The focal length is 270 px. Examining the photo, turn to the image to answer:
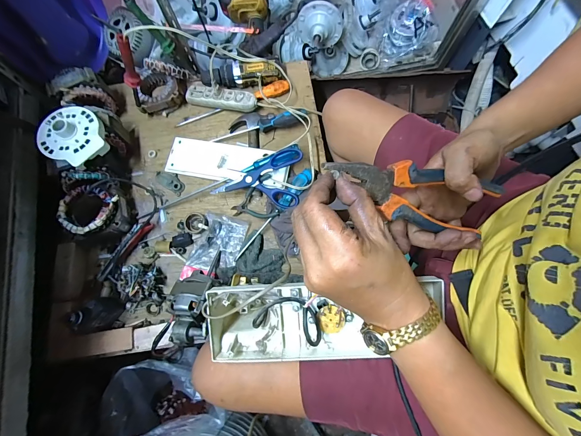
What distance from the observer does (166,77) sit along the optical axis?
65.2 centimetres

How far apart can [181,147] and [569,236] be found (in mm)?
661

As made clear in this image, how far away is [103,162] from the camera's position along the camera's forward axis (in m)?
0.56

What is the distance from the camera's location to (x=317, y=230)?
18.1 cm

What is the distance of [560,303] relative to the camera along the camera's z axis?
0.18 meters

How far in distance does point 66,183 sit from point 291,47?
0.66 meters

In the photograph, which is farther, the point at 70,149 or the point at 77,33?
the point at 77,33

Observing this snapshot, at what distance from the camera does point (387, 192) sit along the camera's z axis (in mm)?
240

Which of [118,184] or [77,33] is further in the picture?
[77,33]

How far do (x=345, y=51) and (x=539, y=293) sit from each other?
34.90 inches

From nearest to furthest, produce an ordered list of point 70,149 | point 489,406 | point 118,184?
point 489,406 → point 70,149 → point 118,184

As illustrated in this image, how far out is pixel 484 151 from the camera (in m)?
0.24

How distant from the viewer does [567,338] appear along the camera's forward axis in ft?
0.57

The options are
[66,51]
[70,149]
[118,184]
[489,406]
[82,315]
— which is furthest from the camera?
[66,51]

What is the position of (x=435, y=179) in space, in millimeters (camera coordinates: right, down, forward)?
(130, -34, 246)

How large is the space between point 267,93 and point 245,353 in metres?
0.57

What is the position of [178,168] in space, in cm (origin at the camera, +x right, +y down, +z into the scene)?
(-25.6, -11.2, 63.0)

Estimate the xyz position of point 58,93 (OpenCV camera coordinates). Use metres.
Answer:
(-0.481, -0.258, 0.572)

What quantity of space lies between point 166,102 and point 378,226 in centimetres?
63.6

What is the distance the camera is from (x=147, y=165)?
648mm

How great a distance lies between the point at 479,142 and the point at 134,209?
2.108 feet

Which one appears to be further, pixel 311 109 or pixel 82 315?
pixel 311 109

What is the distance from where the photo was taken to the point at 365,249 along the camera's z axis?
18.0cm
